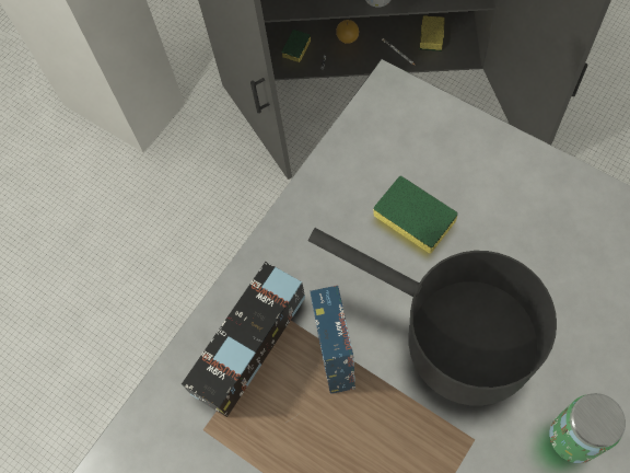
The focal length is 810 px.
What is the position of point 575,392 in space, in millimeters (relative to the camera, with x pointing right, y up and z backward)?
(381, -227, -1169)

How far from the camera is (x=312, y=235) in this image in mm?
1137

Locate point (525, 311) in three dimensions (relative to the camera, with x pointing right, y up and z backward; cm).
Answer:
(32.0, -11.4, -121.9)

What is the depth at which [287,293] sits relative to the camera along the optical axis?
1183mm

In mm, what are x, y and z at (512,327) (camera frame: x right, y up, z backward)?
(297, -138, -1210)

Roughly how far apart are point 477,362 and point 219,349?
1.244 ft

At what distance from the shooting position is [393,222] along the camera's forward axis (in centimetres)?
126.9

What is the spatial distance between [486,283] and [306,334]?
11.29 inches

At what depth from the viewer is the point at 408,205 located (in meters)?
1.27

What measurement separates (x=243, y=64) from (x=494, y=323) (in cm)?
108.0

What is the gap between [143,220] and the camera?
7.508 feet

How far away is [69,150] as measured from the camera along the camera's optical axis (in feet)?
7.86

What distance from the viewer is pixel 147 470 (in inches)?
45.77

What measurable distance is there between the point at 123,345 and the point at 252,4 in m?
0.98

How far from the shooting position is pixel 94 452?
3.862ft

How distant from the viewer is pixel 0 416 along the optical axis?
2.09 m
